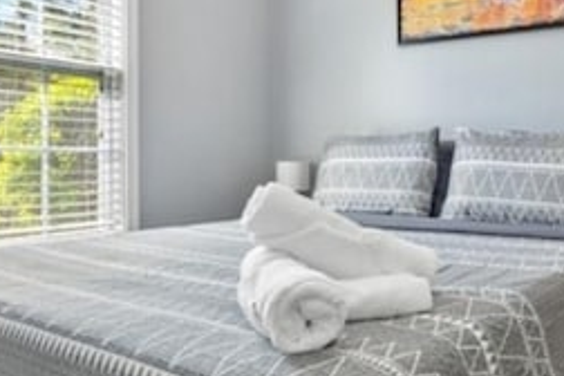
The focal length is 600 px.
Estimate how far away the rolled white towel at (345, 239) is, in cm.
118.4
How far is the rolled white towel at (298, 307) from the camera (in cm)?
92.0
